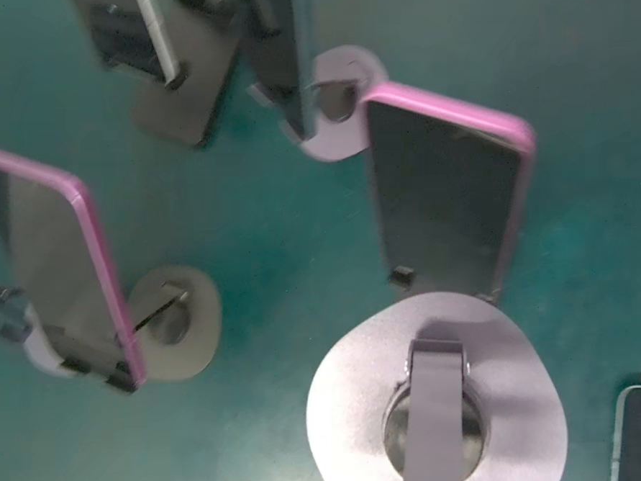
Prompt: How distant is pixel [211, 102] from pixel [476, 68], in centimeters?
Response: 21.3 centimeters.

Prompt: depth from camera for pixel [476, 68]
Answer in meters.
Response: 0.353 meters.

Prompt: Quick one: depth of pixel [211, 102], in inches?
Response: 16.6 inches.

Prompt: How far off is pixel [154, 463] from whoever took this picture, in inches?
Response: 16.1 inches.

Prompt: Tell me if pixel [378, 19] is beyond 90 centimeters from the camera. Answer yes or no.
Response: No.

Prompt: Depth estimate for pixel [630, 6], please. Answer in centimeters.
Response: 31.8 centimeters.

